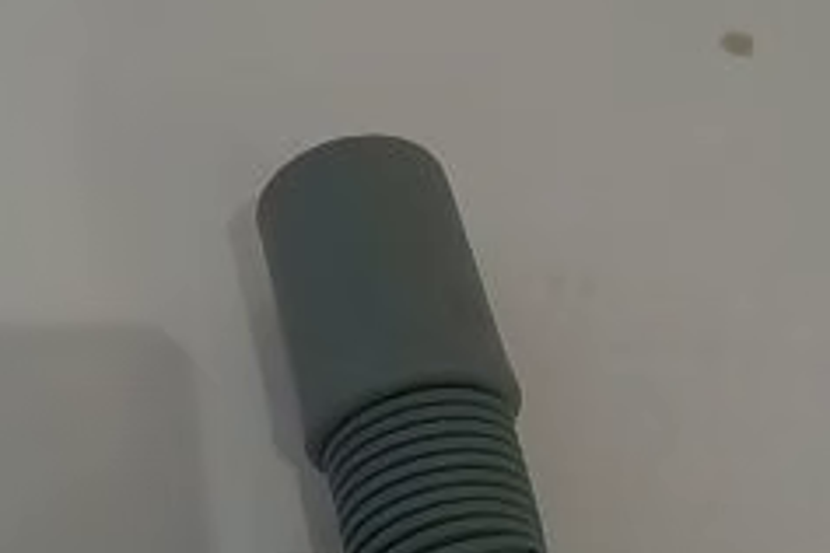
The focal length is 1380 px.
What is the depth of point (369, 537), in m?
0.17
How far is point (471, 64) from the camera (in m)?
0.22
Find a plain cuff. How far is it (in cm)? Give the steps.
Location: (372, 288)
Opposite edges: (274, 310), (472, 265)
Span in pixels = sqrt((472 - 274)^2 + (310 - 265)^2) = 203 px
Real span: about 2.7 cm
Distance from the camera = focal length * real span / span in pixels = 1380 * 2.7 / 203 = 18.4 cm
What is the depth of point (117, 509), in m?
0.18
